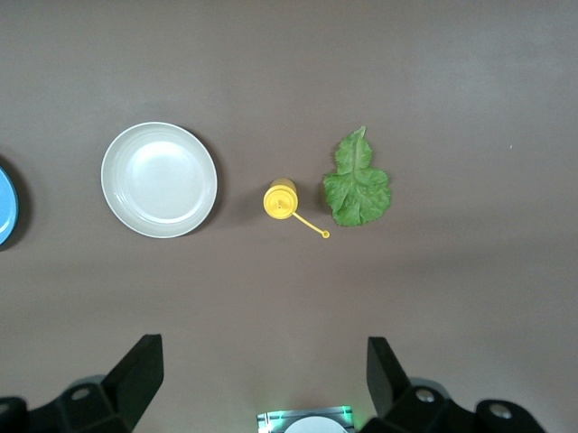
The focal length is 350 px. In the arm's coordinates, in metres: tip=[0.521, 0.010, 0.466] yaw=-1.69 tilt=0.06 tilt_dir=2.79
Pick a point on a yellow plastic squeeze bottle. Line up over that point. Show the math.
Yellow plastic squeeze bottle: at (280, 200)
Going straight down, the gripper lands at: (286, 205)
Gap right in the picture ≈ -0.005 m
Gap up in the picture ≈ 0.028 m
Picture right, in the arm's axes = (cos(yaw), sin(yaw)) = (cos(-1.69), sin(-1.69)) = (-0.119, -0.993)
Picture up, in the arm's axes = (-sin(yaw), cos(yaw)) = (0.993, -0.119)
Move = gap right × picture right + gap up × picture up = -0.005 × (-0.119, -0.993) + 0.028 × (0.993, -0.119) = (0.028, 0.002) m
Goal = tip + move = (0.521, 0.010) + (0.028, 0.002) = (0.549, 0.012) m
Length of the move = √(0.028² + 0.002²) = 0.028 m
Already lined up (within 0.02 m)? 0.028 ≥ 0.02, so no
